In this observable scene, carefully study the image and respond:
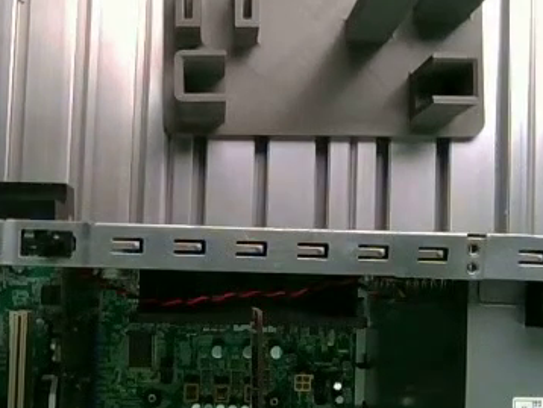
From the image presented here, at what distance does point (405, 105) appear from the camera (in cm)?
40.4

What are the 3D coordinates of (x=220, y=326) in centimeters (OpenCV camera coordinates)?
(-3.1, 7.5, 36.3)

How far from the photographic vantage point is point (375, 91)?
40.3 cm

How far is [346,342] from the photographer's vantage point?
0.370 metres

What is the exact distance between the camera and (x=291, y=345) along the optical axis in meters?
0.367

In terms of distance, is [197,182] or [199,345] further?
[197,182]

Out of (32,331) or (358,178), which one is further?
(358,178)

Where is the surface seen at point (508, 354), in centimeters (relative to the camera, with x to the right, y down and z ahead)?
(9.2, 5.8, 23.5)

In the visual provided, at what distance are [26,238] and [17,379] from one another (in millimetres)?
166

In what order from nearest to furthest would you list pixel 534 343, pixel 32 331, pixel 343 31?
1. pixel 534 343
2. pixel 32 331
3. pixel 343 31

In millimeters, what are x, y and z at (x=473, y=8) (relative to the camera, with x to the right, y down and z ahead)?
(125, -120, 398)

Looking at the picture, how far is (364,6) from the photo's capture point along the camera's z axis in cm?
36.5

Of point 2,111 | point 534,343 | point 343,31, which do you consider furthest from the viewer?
point 343,31

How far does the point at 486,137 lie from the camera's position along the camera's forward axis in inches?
16.28

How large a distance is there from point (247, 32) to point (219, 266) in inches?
8.31

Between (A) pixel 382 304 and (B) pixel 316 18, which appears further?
(B) pixel 316 18

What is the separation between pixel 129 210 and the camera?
1.249 feet

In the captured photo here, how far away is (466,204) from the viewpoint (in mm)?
405

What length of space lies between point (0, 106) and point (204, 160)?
0.443 ft

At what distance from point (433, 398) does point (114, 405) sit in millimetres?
191

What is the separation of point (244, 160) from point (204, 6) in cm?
10.1

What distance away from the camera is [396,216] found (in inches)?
15.71

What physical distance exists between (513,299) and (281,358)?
165 mm
